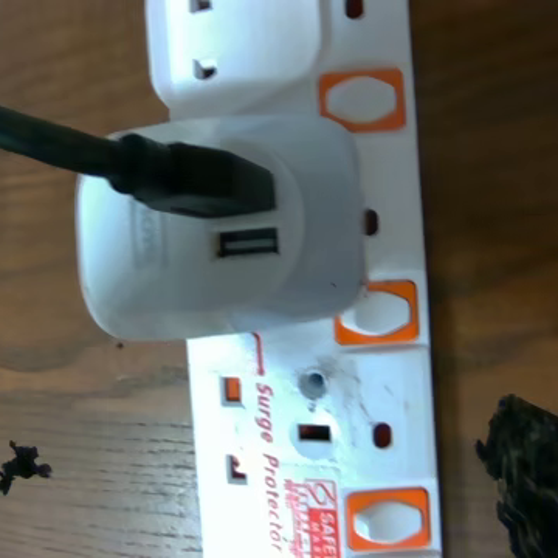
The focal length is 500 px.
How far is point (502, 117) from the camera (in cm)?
14.0
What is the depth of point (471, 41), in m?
0.142
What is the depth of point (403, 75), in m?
0.128
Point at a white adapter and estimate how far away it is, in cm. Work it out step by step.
Position in the image: (186, 278)
Edges: (78, 241), (361, 209)
Span in the image = √((361 − 78)² + (241 − 209)²) = 285 px
Actual span ≈ 6.6 cm
Distance = focal length × actual span / span in the image = 500 × 6.6 / 285 = 11.6 cm
